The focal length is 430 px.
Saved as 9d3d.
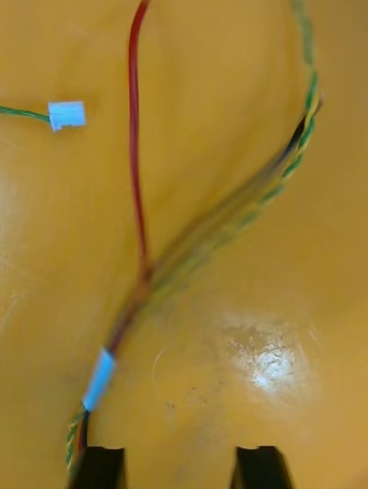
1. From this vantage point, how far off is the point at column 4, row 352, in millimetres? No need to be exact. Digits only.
129
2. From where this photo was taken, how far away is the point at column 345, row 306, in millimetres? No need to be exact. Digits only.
136
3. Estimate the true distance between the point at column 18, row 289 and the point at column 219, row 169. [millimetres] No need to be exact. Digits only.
66
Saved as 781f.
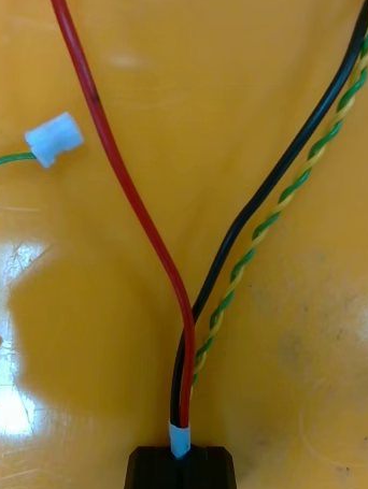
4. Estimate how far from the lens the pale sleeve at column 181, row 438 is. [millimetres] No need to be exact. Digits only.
92
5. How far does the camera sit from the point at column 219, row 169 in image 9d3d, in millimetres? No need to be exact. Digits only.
114
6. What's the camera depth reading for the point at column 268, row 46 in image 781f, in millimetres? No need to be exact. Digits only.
71
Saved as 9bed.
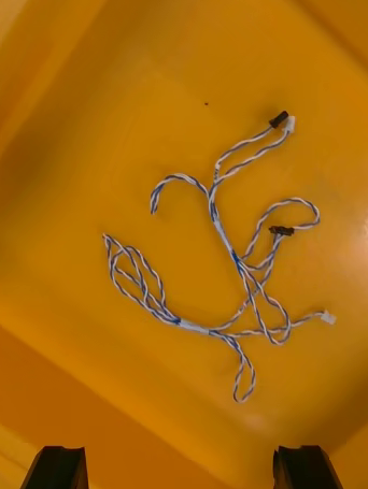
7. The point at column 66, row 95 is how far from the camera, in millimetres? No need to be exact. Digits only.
242
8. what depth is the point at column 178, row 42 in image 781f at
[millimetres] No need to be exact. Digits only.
70
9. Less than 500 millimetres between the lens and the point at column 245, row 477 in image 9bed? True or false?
True
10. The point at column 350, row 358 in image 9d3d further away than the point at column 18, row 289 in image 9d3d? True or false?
True
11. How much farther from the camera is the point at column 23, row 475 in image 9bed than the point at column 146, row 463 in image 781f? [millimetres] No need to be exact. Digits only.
142
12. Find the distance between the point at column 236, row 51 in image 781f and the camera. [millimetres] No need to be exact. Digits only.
71
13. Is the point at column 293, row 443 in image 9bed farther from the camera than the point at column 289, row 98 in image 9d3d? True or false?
True
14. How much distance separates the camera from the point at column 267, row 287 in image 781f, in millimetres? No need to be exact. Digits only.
85
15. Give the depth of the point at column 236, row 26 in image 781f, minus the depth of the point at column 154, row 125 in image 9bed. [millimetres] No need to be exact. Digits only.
-175
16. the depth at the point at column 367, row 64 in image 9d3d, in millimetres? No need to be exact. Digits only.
107
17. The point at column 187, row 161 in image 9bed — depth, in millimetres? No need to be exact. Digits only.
249
